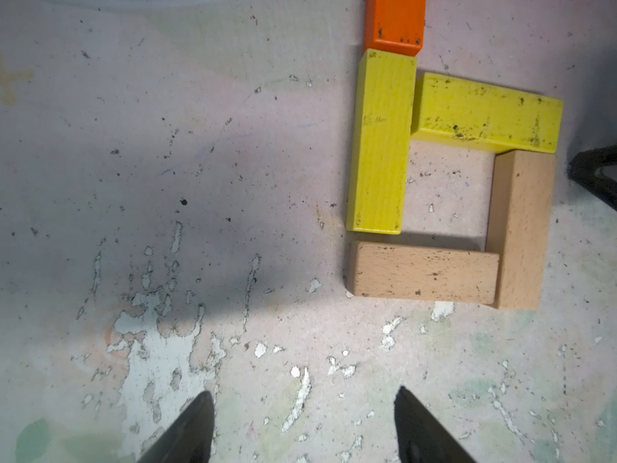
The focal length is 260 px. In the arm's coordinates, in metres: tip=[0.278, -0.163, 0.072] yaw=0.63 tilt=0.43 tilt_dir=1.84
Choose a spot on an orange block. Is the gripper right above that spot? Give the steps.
Orange block: pixel (395, 18)
Spot straight below the gripper: (288, 329)
Offset right in the picture ≈ 0.055 m
Offset up in the picture ≈ 0.158 m
Picture right, in the arm's axes = (cos(yaw), sin(yaw)) = (cos(0.63), sin(0.63)) = (0.808, 0.589)
Picture up, in the arm's axes = (-sin(yaw), cos(yaw)) = (-0.589, 0.808)
Move = offset right * picture right + offset up * picture up = 0.055 * (0.808, 0.589) + 0.158 * (-0.589, 0.808) = (-0.049, 0.160) m
Goal = tip + move = (0.278, -0.163) + (-0.049, 0.160) = (0.229, -0.003) m
Distance to move = sqrt((-0.049)^2 + 0.160^2) = 0.167 m
Lined up (within 0.02 m)? 0.167 >= 0.02, so no
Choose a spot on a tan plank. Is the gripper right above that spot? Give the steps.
Tan plank: pixel (390, 271)
Spot straight below the gripper: (288, 329)
Offset right in the picture ≈ 0.056 m
Offset up in the picture ≈ 0.034 m
Picture right, in the arm's axes = (cos(yaw), sin(yaw)) = (cos(0.63), sin(0.63)) = (0.808, 0.589)
Picture up, in the arm's axes = (-sin(yaw), cos(yaw)) = (-0.589, 0.808)
Move = offset right * picture right + offset up * picture up = 0.056 * (0.808, 0.589) + 0.034 * (-0.589, 0.808) = (0.025, 0.060) m
Goal = tip + move = (0.278, -0.163) + (0.025, 0.060) = (0.303, -0.103) m
Distance to move = sqrt(0.025^2 + 0.060^2) = 0.065 m
Lined up (within 0.02 m)? 0.065 >= 0.02, so no
